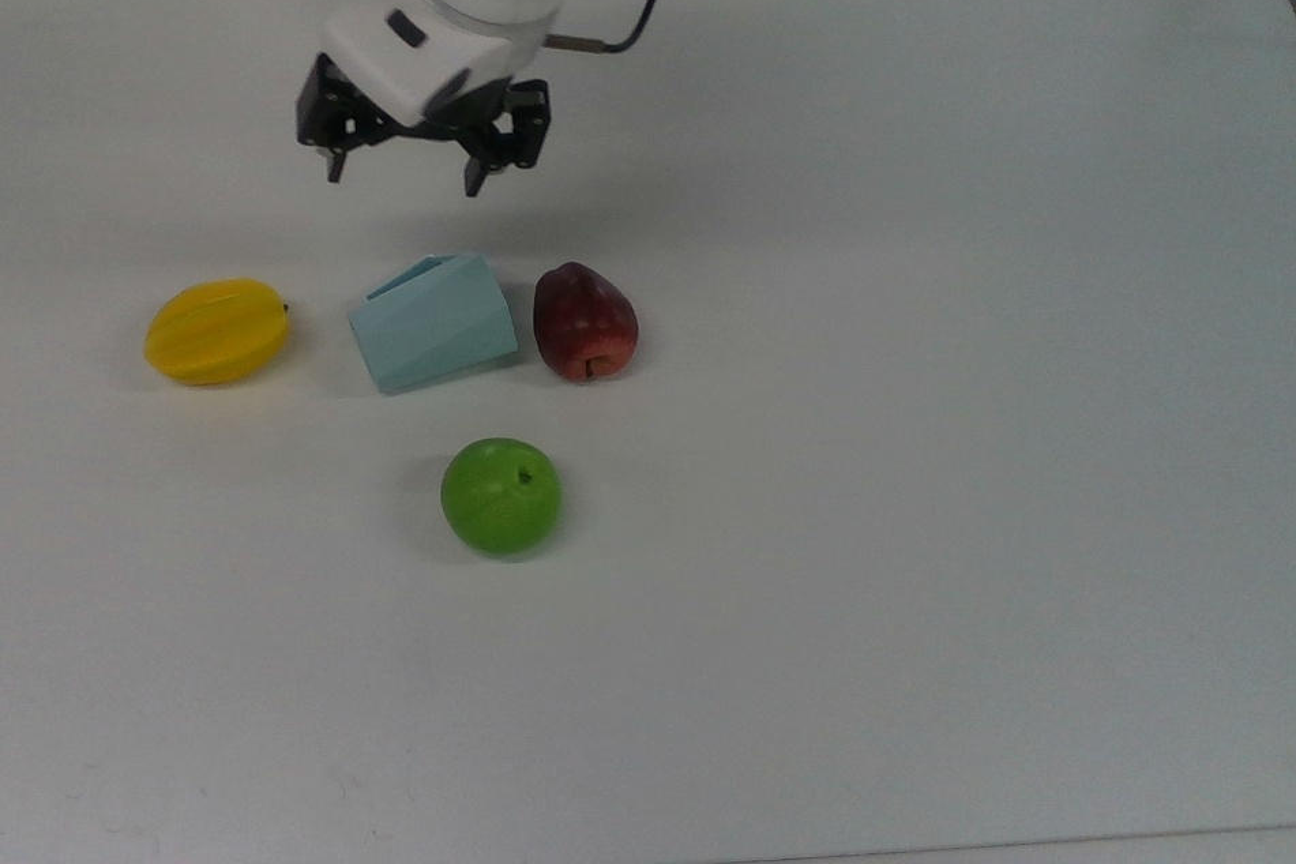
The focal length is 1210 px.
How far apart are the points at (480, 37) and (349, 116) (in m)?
0.172
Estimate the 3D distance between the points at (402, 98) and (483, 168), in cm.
19.0
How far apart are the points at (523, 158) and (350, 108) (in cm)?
11.3
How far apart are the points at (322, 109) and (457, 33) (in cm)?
13.9
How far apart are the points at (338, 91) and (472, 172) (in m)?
0.130
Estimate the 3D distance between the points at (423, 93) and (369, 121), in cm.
15.0
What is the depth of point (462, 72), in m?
0.611
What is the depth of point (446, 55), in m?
0.597
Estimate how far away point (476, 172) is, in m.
0.787
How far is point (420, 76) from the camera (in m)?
0.595
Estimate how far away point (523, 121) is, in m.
0.737
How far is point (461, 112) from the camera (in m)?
0.677
